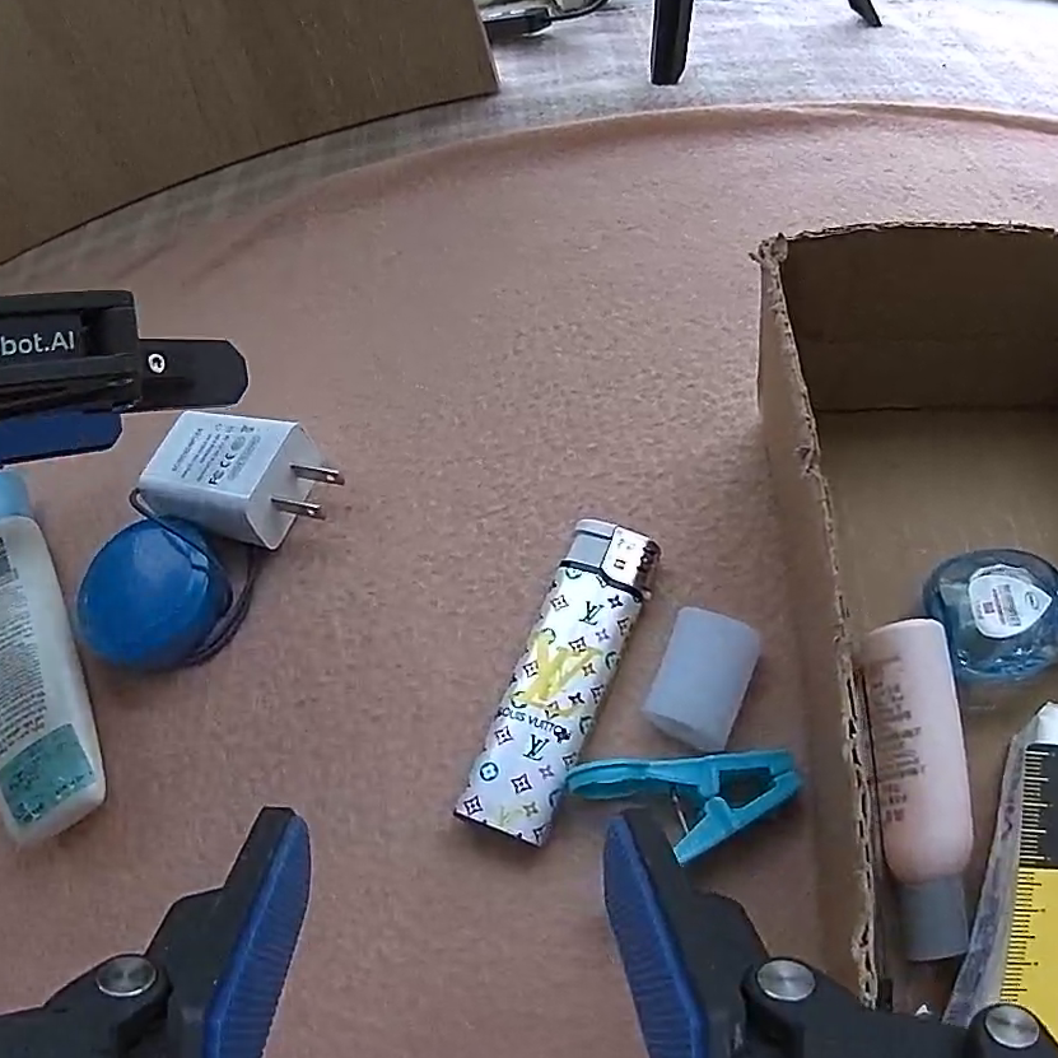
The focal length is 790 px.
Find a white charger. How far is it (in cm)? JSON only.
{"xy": [233, 474], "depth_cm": 22.1}
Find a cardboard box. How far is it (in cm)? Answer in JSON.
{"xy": [919, 353], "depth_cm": 17.2}
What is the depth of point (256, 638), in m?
0.226
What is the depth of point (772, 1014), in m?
0.074
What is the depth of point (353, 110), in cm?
32.6
